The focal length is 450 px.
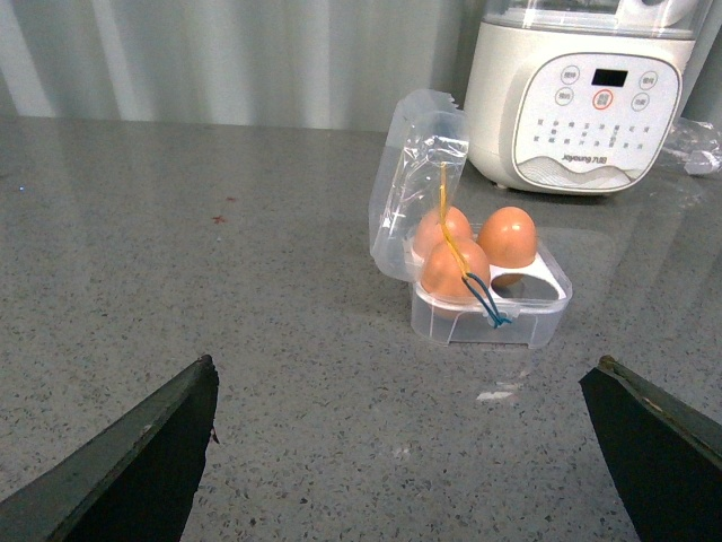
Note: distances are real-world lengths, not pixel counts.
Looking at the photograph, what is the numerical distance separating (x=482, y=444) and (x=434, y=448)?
0.080 ft

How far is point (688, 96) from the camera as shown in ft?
2.092

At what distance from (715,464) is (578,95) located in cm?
44.1

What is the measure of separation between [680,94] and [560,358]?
0.323m

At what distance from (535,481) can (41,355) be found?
0.911 ft

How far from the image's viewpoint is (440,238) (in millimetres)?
287

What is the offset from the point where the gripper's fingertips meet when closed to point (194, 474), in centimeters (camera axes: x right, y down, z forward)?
(-4.2, 1.8, -1.2)

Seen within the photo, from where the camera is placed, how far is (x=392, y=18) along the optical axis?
0.641m

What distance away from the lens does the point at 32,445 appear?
0.209m

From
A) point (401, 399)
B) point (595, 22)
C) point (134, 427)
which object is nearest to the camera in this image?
point (134, 427)

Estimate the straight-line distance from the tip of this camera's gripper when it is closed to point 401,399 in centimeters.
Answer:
15.0

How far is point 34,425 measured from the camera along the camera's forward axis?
0.717ft

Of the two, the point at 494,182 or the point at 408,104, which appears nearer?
the point at 408,104

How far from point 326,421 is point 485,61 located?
431 mm

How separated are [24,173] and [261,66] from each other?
1.146 feet

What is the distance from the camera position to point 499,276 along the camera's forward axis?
294mm

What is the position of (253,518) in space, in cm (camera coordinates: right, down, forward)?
(-4.4, 9.9, 18.4)

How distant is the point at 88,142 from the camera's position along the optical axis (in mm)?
630

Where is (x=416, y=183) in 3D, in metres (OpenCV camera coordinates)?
(0.032, -0.054, 0.258)

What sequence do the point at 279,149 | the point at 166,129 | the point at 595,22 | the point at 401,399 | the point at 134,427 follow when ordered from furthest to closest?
1. the point at 166,129
2. the point at 279,149
3. the point at 595,22
4. the point at 401,399
5. the point at 134,427

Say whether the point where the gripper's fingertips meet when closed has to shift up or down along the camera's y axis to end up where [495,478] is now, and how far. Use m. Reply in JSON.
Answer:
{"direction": "down", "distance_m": 0.071}

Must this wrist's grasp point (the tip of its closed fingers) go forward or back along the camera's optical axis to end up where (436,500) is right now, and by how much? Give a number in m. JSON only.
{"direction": "forward", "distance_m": 0.093}

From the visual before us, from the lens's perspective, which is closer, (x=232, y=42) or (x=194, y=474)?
(x=194, y=474)

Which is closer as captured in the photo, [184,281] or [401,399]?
[401,399]

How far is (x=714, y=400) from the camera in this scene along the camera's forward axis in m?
0.256

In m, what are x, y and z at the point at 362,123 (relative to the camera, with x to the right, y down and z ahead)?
(0.004, -0.245, 0.716)

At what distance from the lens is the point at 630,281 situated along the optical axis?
0.370m
